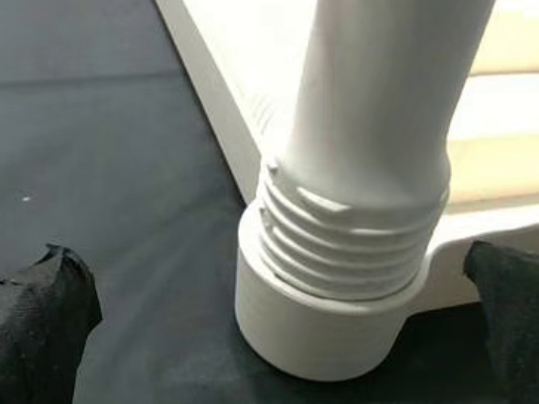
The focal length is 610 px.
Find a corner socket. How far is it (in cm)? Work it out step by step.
Location: (323, 321)
Edges: (236, 283), (401, 326)
Apparent span = sqrt((401 - 236)^2 + (326 - 283)^2) = 171 px
True span ≈ 4.7 cm
Distance from the camera = focal length * true span / apparent span = 610 * 4.7 / 171 = 16.8 cm
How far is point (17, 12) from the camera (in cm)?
36.0
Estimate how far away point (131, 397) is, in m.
0.166
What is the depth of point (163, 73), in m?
0.312
